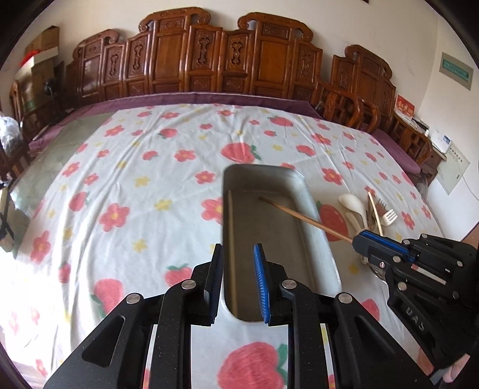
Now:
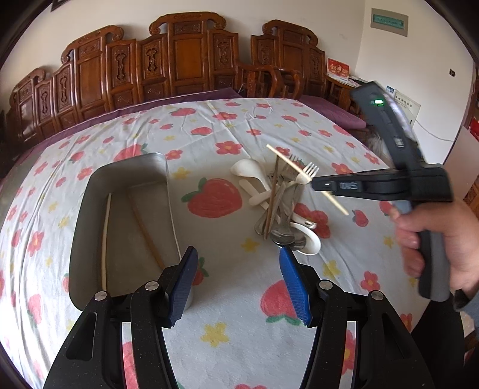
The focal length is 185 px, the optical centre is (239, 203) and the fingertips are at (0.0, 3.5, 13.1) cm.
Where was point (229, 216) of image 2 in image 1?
[340, 242]
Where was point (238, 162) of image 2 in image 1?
[345, 195]
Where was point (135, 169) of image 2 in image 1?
[264, 176]
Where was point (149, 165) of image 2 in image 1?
[280, 177]
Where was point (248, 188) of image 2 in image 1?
[353, 222]
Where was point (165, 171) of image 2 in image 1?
[297, 189]
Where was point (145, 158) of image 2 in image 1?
[279, 171]
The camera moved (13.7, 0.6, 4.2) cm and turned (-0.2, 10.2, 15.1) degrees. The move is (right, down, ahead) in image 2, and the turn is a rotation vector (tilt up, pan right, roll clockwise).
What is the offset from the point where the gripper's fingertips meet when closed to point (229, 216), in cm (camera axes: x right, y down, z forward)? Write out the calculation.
Same point in image 1: (340, 242)
Lens distortion: too large to triangulate
Depth by eye ≈ 24.2 cm
Right of the camera = (x - centre x) × depth / focal length = (229 - 239) × 24.2 / 185 = -1.3 cm
Down from the camera = (y - centre y) × depth / focal length = (216 - 203) × 24.2 / 185 = 1.7 cm
Offset = (right, down, depth) - fingertips = (-1.3, 1.7, 24.2) - (0.0, 3.5, 13.1) = (-1.3, -1.8, 11.1) cm
Between the fingers? no
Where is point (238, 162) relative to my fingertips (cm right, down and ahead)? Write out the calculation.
Same point in image 1: (345, 195)
Lens distortion: too large to triangulate
Depth by eye ≈ 29.2 cm
Right of the camera ≈ -0.1 cm
Down from the camera ≈ -6.7 cm
Offset = (right, down, depth) - fingertips = (-0.1, -6.7, 29.2) - (0.0, 3.5, 13.1) = (-0.1, -10.2, 16.1) cm
Between the fingers? no
